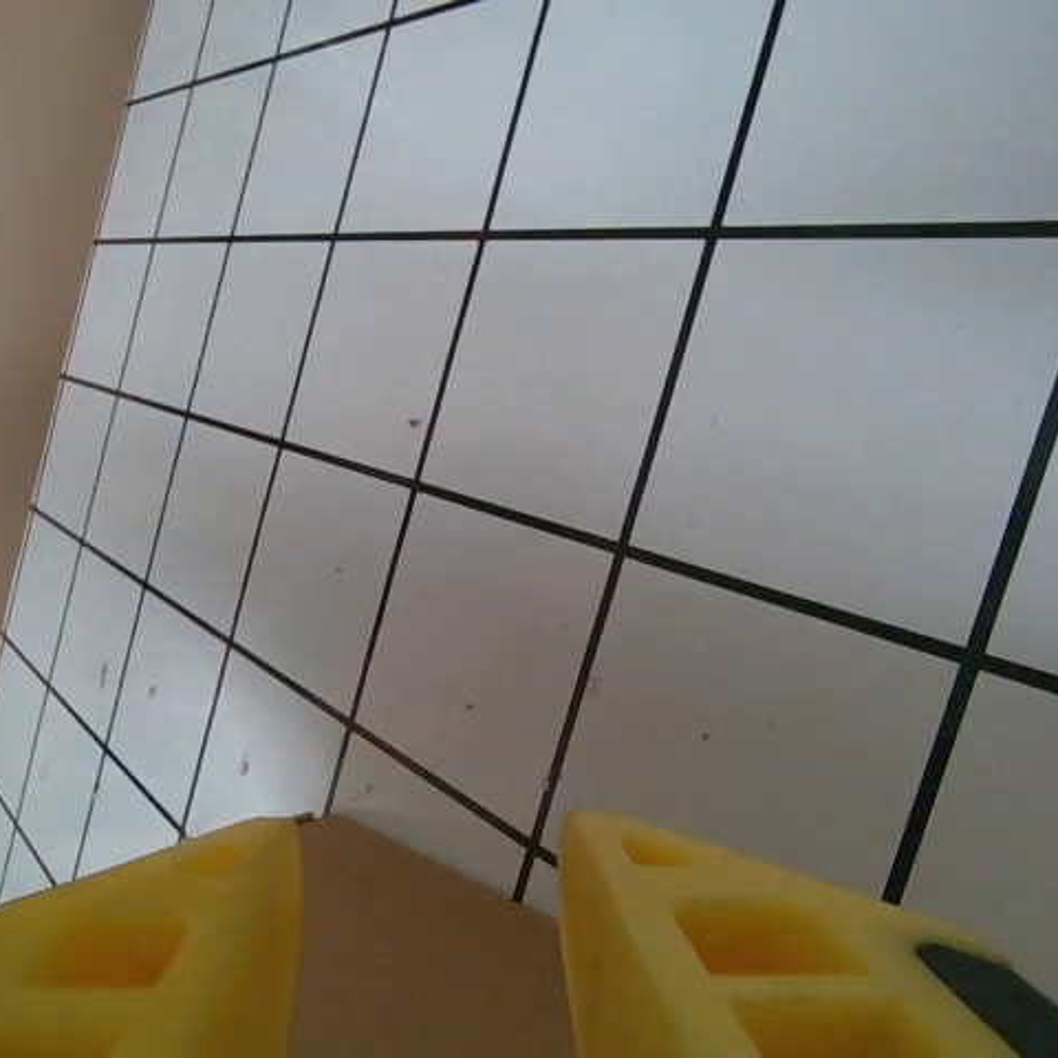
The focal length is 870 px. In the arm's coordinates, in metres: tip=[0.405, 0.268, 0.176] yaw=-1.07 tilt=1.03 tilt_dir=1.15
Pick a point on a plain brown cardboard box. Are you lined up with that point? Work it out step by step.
Plain brown cardboard box: at (422, 964)
Going straight down, the gripper lands at: (922, 812)
Error right in the image ≈ -0.126 m
Error up in the image ≈ -0.041 m
Image right, in the arm's axes = (cos(yaw), sin(yaw)) = (cos(-1.07), sin(-1.07)) = (0.480, -0.877)
Image up, in the arm's axes = (-sin(yaw), cos(yaw)) = (0.877, 0.480)
Move = error right · image right + error up · image up = -0.126 · (0.480, -0.877) + (-0.041) · (0.877, 0.480) = (-0.096, 0.091) m
Goal = tip + move = (0.405, 0.268) + (-0.096, 0.091) = (0.309, 0.359) m
Length of the move = √((-0.096)² + 0.091²) = 0.132 m
Lined up (within 0.02 m)? 0.132 ≥ 0.02, so no
